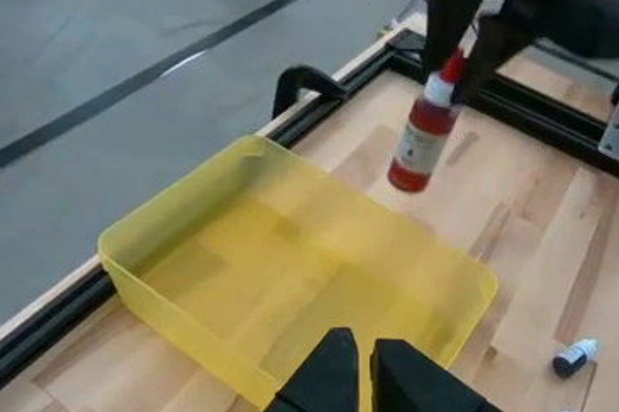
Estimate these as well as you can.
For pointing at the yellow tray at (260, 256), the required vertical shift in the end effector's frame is down.
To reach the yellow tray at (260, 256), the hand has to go left.
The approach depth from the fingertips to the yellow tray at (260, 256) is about 36 centimeters.
